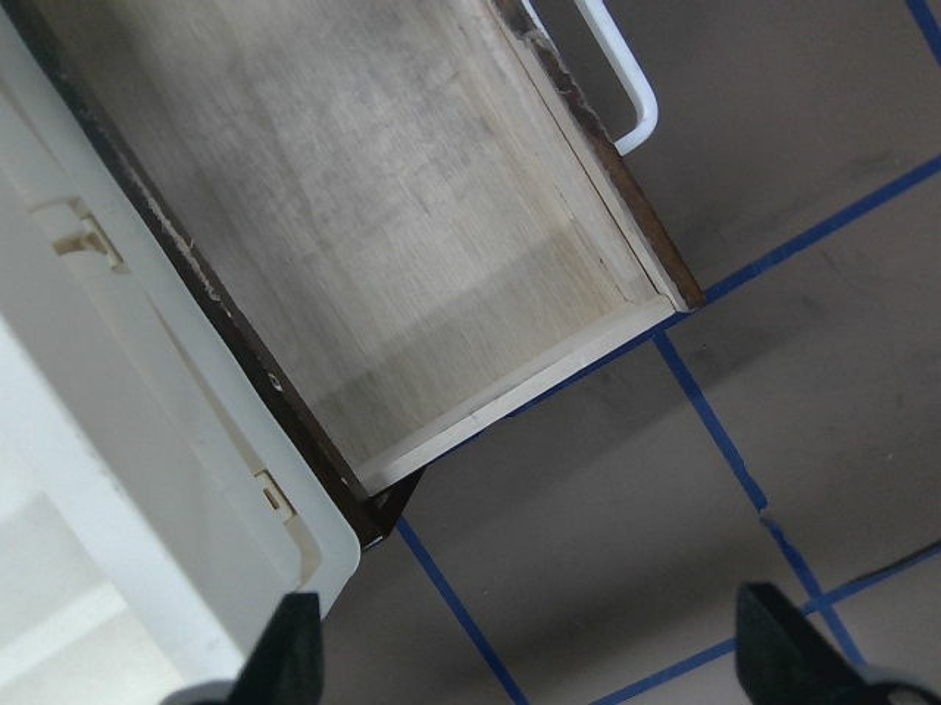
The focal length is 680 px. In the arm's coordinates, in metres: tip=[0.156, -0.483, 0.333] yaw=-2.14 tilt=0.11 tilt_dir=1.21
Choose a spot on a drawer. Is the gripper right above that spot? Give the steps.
Drawer: pixel (384, 190)
Spot straight below the gripper: (543, 375)
Gap right in the picture: about -0.083 m
Gap up in the picture: about 0.121 m
Picture right, in the arm's axes = (cos(yaw), sin(yaw)) = (cos(-2.14), sin(-2.14)) = (-0.539, -0.842)
Picture up, in the arm's axes = (-sin(yaw), cos(yaw)) = (0.842, -0.539)
Move = gap right * picture right + gap up * picture up = -0.083 * (-0.539, -0.842) + 0.121 * (0.842, -0.539) = (0.147, 0.005) m
Goal = tip + move = (0.156, -0.483) + (0.147, 0.005) = (0.303, -0.478) m
Length of the move = sqrt(0.147^2 + 0.005^2) = 0.147 m
Lined up (within 0.02 m)? 0.147 >= 0.02, so no
